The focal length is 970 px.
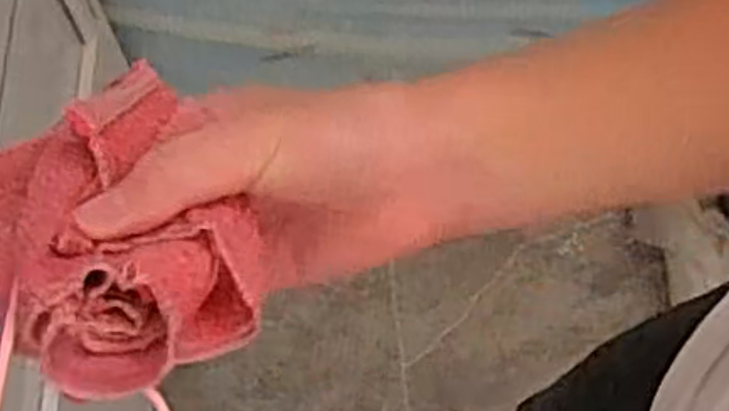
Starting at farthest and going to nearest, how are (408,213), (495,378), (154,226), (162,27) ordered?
(495,378) > (162,27) > (408,213) > (154,226)

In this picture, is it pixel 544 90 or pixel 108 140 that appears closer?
pixel 108 140

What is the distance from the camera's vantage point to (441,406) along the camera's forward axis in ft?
4.741

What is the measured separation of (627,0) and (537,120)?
3.508ft

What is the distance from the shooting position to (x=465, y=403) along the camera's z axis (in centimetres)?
146.1

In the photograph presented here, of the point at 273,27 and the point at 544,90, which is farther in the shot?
the point at 273,27

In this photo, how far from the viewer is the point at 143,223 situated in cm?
34.1

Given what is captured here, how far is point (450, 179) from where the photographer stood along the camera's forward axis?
14.67 inches

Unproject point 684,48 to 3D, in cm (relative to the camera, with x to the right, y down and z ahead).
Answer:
(13.1, -6.4, 39.4)

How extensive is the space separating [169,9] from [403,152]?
1004mm

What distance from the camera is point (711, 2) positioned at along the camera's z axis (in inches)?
15.44

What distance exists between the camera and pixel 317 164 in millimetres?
355

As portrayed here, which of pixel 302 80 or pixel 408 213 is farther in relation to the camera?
pixel 302 80

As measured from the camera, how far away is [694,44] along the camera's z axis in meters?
0.393

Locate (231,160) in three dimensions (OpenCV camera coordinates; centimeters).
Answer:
(-4.8, -1.6, 34.9)

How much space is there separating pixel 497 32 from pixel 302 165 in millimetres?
1096

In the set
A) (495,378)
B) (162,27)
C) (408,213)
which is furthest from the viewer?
(495,378)

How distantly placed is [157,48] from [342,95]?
3.367ft

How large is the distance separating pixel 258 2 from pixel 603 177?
987 millimetres

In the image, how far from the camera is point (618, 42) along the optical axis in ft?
1.306

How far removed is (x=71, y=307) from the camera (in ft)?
1.032

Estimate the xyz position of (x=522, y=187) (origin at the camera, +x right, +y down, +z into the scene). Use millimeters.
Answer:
(63, -7, 382)

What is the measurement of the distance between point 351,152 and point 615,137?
111 mm
